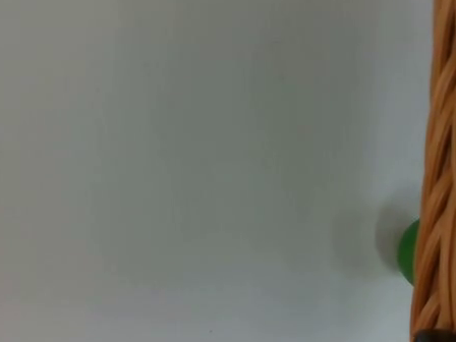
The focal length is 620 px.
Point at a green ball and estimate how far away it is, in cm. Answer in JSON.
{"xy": [402, 257], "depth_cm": 34.5}
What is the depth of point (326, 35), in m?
0.311
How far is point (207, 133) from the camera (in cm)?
28.4
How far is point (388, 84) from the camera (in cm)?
33.4
